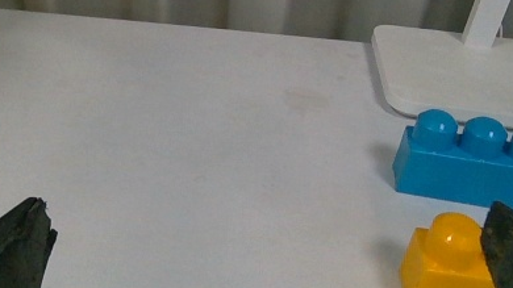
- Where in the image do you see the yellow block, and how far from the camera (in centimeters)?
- column 449, row 268, 27 cm
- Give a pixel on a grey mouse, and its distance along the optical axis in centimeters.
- I can't spot any grey mouse.
